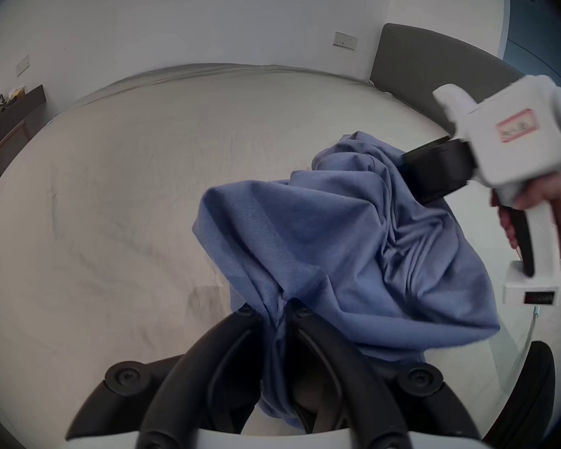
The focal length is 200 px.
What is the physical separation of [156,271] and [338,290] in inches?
5.77

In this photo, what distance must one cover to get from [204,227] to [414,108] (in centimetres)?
124.7

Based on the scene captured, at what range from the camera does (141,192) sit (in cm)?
19.4

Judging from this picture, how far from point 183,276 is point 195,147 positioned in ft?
0.665

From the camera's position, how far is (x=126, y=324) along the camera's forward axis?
0.362 ft

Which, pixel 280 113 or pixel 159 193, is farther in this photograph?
pixel 280 113

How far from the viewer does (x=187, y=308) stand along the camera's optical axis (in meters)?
0.131

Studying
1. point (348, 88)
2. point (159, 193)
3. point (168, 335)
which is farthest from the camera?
point (348, 88)

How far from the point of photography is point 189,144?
26.5 centimetres

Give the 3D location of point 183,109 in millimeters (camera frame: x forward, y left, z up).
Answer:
(361, 221, 263)

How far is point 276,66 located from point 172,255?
3.866 ft

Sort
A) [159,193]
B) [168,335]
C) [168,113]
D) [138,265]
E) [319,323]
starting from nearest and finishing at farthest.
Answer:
1. [319,323]
2. [168,335]
3. [138,265]
4. [159,193]
5. [168,113]

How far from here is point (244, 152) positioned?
0.263 metres

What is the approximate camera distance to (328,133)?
34.4cm

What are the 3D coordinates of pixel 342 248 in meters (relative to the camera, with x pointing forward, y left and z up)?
(0.130, -0.042, -0.016)

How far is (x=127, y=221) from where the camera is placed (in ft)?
0.548

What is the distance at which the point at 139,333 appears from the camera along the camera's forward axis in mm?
109

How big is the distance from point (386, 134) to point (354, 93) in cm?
41.5

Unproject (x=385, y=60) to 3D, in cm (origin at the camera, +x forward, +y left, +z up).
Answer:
(86.0, -70.5, 106.5)

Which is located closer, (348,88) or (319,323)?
(319,323)

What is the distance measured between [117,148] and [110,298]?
275mm

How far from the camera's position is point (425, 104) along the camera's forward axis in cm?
73.8
